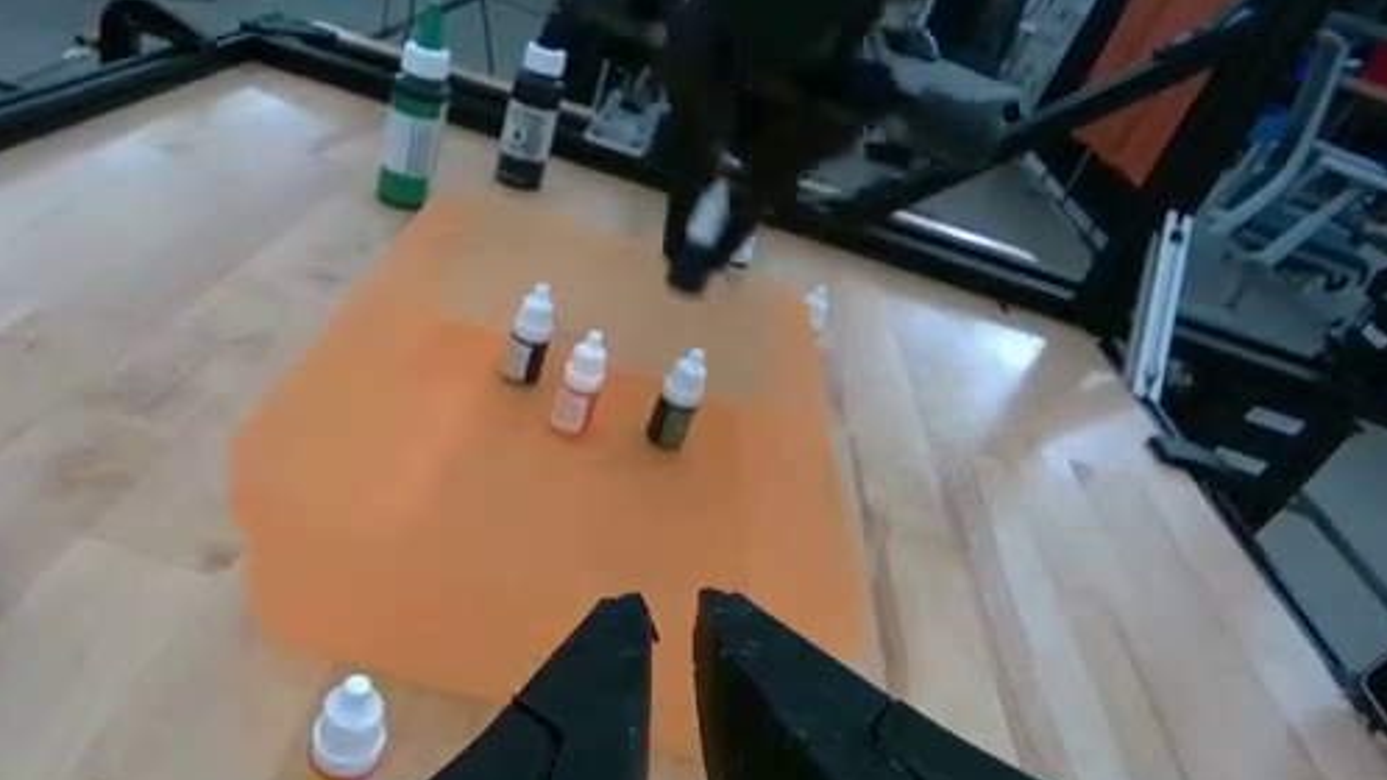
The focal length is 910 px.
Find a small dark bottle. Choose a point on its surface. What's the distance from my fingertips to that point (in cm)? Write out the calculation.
Where the fingertips would meet: at (665, 615), depth ≈ 11.0 cm
Small dark bottle: at (533, 110), depth ≈ 62.5 cm
Ahead = object depth − fingertip depth = 62.5 − 11.0 = 51.5 cm
Right of the fingertips ≈ -4.4 cm
Down from the fingertips ≈ -26.1 cm
Total distance = √(ahead² + right² + down²) = √(51.5² + (-4.4)² + (-26.1)²) = 57.9 cm
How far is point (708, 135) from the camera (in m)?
0.361
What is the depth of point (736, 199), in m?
0.367
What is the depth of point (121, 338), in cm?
38.6
